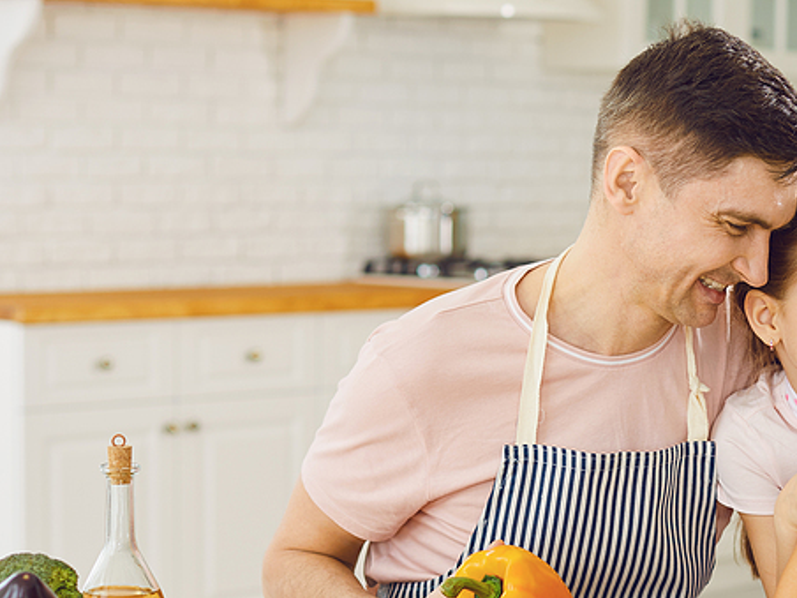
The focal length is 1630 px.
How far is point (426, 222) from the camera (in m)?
5.62
